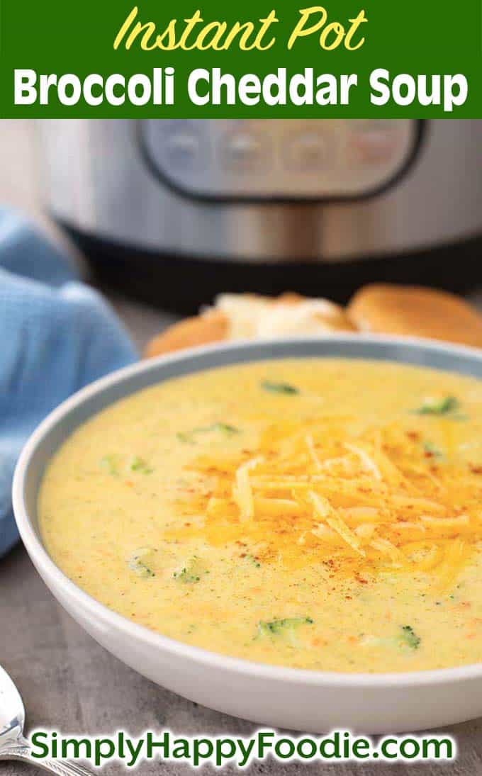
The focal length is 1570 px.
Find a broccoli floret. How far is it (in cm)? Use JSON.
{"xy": [206, 430], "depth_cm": 49.9}
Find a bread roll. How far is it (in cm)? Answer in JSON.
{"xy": [253, 321], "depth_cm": 61.5}
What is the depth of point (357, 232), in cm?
64.5
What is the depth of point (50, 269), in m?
0.631
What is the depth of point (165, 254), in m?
0.659
